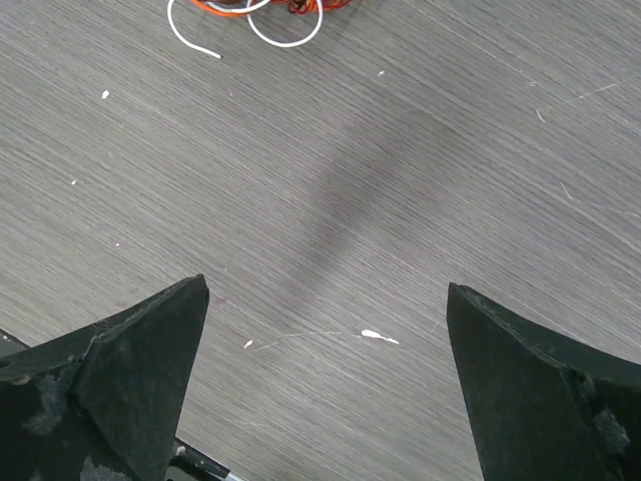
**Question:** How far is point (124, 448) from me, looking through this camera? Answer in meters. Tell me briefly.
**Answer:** The depth of point (124, 448) is 0.095 m.

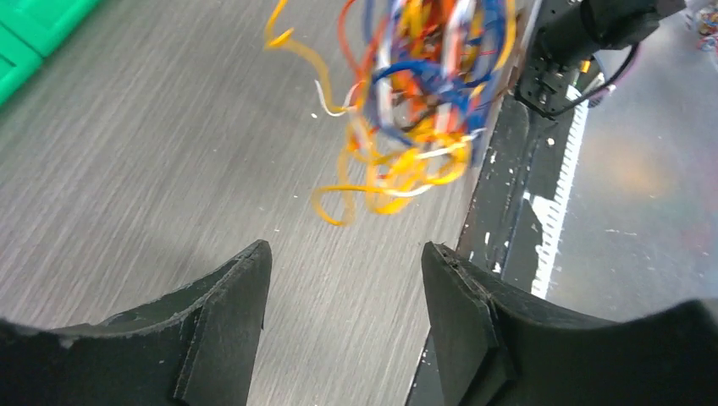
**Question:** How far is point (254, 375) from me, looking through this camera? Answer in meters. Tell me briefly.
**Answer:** The depth of point (254, 375) is 0.293 m.

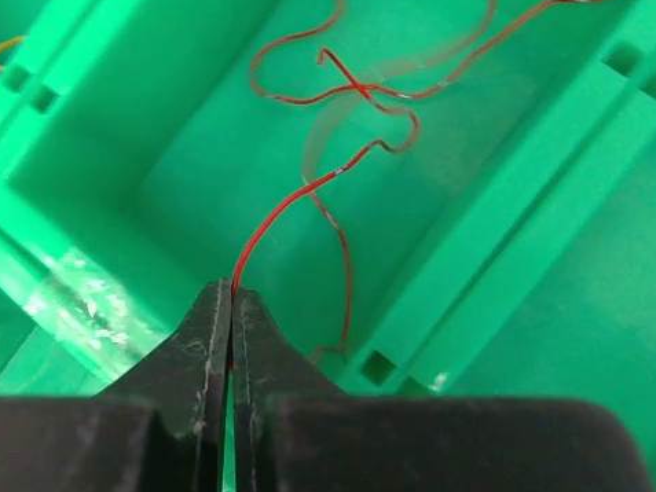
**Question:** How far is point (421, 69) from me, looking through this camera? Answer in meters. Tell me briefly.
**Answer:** The depth of point (421, 69) is 0.225 m.

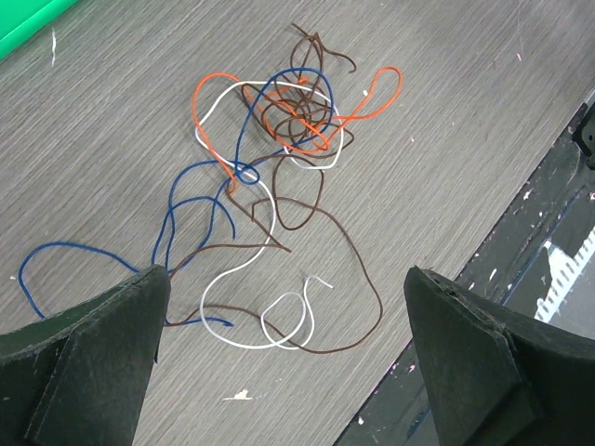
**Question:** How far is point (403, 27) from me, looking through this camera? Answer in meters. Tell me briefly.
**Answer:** The depth of point (403, 27) is 0.365 m.

